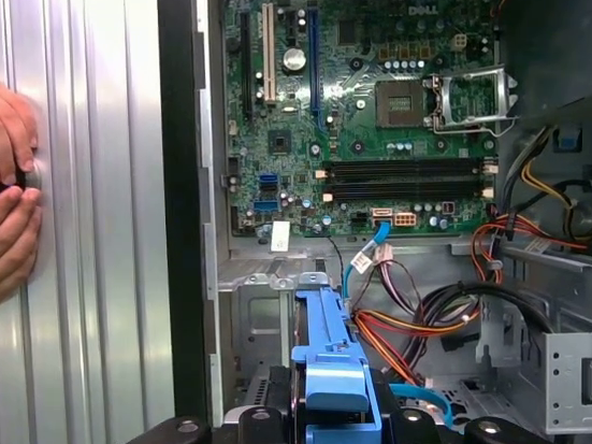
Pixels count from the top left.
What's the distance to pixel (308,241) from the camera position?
roughly 396mm
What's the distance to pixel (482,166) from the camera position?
roughly 367mm
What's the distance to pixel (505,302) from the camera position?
roughly 344mm
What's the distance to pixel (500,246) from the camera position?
roughly 366mm
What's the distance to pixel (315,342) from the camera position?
roughly 160mm
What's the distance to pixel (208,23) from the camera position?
roughly 246mm
